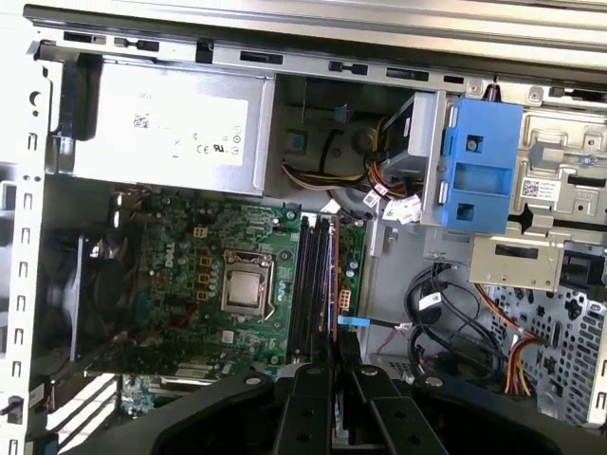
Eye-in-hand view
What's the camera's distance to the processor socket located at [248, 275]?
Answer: Maybe 15.4 in.
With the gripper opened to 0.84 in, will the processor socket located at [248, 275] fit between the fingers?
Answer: no
